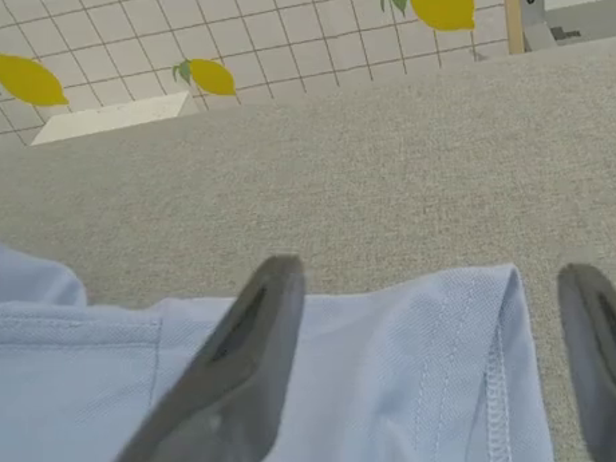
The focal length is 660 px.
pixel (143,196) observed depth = 35.9 centimeters.
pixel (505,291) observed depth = 21.2 centimeters.
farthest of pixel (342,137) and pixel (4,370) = Pixel (342,137).
